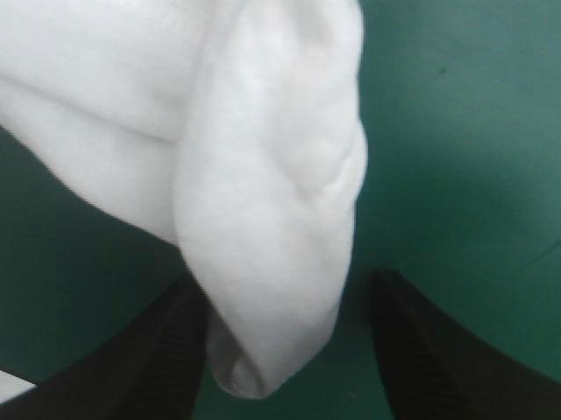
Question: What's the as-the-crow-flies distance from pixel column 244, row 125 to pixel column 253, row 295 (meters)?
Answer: 0.037

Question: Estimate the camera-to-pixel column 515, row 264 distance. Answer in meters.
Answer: 0.114

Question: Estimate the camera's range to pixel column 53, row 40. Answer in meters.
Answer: 0.094

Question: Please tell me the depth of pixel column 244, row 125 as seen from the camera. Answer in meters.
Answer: 0.085

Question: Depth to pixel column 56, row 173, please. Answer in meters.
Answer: 0.108

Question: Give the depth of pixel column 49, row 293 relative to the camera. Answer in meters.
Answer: 0.137

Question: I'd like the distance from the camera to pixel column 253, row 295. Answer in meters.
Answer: 0.094

